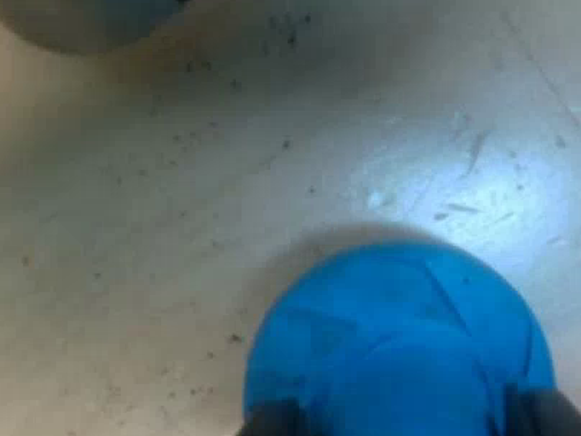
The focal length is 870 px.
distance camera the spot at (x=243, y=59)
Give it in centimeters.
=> 15.3 centimeters.
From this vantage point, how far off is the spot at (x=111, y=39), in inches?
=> 5.2 inches.
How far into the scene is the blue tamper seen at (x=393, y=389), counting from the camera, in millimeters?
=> 108 millimeters.
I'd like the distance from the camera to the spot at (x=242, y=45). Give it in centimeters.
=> 15.2 centimeters.
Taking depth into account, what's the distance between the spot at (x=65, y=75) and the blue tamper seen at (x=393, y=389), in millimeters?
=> 81 millimeters.
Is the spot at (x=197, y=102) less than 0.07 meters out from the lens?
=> No.
